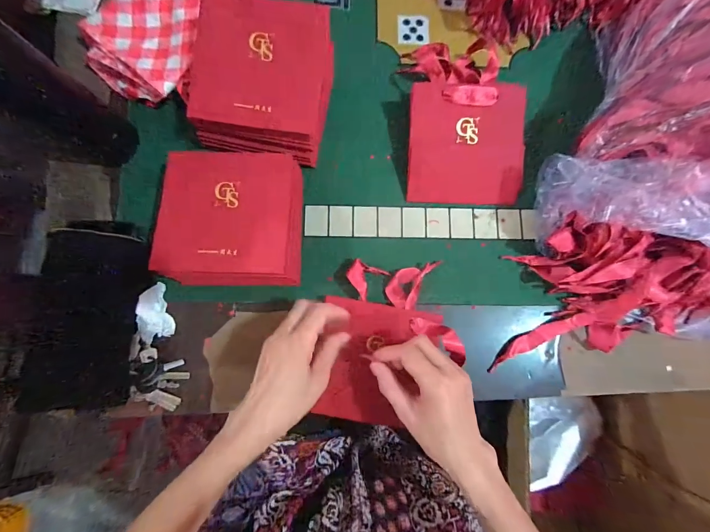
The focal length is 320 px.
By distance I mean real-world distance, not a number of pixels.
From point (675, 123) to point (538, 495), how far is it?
0.836m

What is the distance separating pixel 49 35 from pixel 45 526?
106.3 cm

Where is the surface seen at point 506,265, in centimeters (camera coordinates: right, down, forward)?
(19.0, 0.0, 40.6)

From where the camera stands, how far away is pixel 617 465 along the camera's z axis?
686 mm

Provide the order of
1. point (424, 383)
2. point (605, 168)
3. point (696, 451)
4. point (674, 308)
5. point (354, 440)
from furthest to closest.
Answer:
point (696, 451) > point (354, 440) > point (674, 308) > point (605, 168) > point (424, 383)

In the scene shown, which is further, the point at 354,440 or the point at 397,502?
the point at 354,440

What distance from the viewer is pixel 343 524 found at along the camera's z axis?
0.377 meters

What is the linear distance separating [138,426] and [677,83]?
1.143 metres

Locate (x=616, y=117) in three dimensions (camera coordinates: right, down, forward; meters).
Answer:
(0.278, -0.158, 0.343)

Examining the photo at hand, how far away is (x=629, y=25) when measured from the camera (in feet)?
1.314

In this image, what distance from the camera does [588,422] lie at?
2.293 feet

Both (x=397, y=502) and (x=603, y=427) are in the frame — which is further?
(x=603, y=427)

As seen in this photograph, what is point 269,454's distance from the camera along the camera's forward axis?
15.81 inches

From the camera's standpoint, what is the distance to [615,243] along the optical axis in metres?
0.355

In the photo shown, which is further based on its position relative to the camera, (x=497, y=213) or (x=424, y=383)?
(x=497, y=213)

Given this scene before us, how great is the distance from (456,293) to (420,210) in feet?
0.376

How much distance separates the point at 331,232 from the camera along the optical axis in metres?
0.409

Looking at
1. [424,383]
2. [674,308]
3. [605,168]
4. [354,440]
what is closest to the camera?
[424,383]

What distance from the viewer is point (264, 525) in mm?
362

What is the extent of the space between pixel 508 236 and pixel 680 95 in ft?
0.666

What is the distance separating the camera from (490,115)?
1.291ft

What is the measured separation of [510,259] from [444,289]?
8.9cm

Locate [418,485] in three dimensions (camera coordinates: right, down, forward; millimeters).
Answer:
(85, 296, 434)
